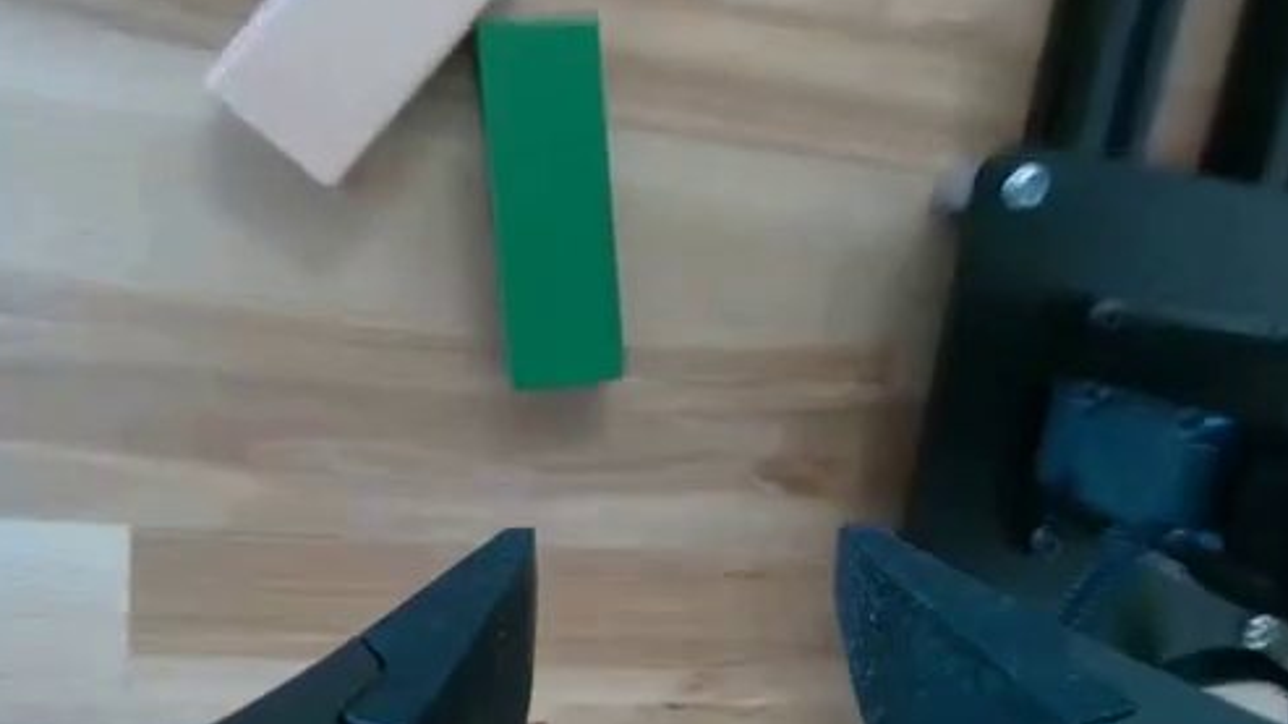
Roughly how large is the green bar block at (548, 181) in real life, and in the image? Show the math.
Physical span ≈ 7.6 cm
Edge pixels: (536, 21), (564, 386)
Span in the image = sqrt((564 - 536)^2 + (386 - 21)^2) = 366 px
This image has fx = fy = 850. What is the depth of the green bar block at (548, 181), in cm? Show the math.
Depth = focal length * physical span / span in the image = 850 * 7.6 / 366 = 17.7 cm
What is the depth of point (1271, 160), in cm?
21.5
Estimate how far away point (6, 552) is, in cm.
18.6
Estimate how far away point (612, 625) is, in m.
0.222
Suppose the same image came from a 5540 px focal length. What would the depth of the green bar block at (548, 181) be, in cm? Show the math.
Depth = focal length * physical span / span in the image = 5540 * 7.6 / 366 = 115.0 cm
